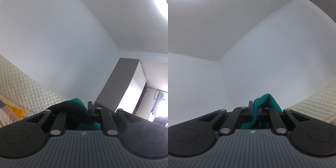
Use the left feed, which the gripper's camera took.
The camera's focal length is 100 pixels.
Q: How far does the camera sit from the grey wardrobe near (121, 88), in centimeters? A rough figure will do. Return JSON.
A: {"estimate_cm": 157}
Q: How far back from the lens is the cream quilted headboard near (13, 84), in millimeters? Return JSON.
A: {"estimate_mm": 948}
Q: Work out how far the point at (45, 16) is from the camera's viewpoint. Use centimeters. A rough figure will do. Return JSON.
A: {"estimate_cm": 105}
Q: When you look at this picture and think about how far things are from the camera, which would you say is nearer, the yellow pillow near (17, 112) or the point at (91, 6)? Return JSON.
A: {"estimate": "yellow pillow near (17, 112)"}
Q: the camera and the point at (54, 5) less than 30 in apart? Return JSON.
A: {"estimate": false}
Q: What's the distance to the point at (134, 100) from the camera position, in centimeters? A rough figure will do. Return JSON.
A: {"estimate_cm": 170}
